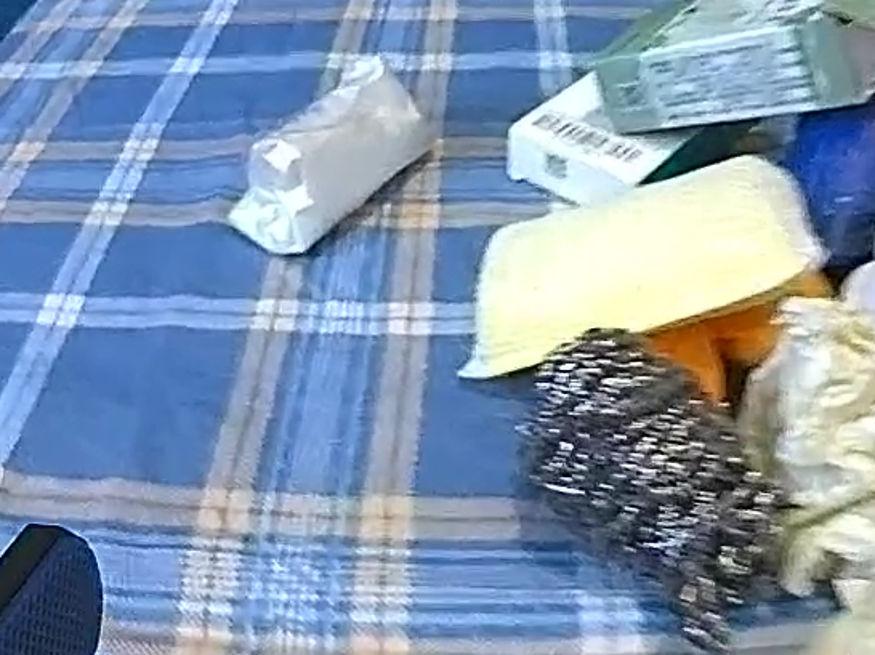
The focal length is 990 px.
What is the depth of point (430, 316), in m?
0.272
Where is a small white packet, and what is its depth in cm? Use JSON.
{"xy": [364, 132], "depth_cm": 30.2}
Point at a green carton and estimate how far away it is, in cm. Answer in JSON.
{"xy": [800, 37], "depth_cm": 25.8}
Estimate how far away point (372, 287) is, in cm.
28.1
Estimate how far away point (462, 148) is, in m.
0.341
